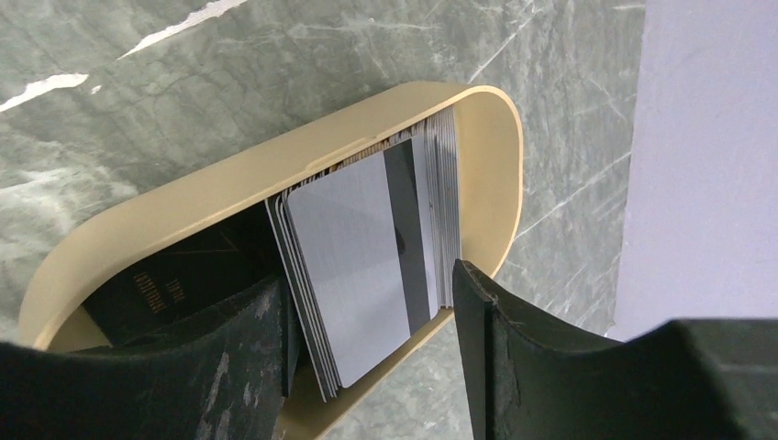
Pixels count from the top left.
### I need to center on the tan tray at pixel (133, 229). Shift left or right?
left

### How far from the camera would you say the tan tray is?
9.9 cm

